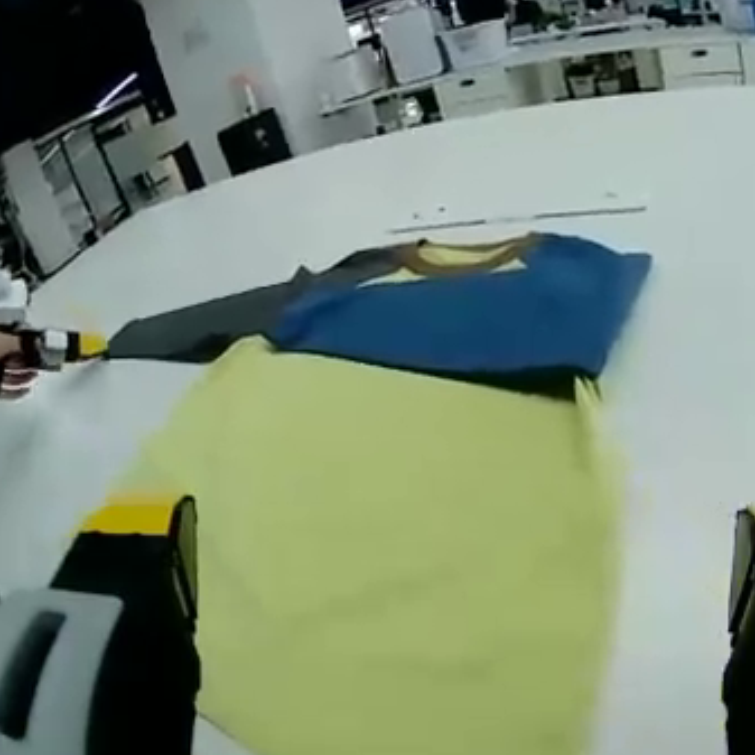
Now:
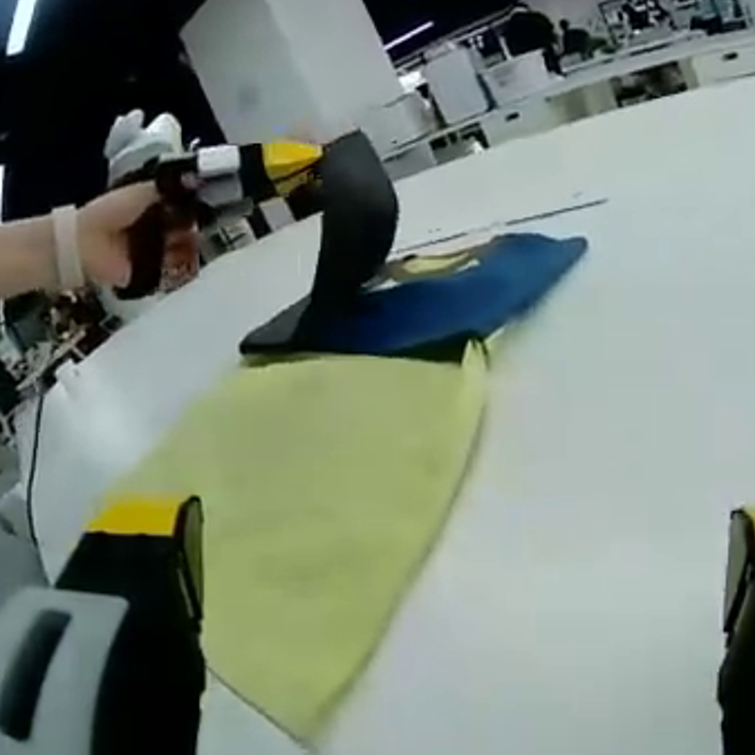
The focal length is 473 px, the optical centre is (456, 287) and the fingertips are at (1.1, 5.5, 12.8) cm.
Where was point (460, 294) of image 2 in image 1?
[508, 299]
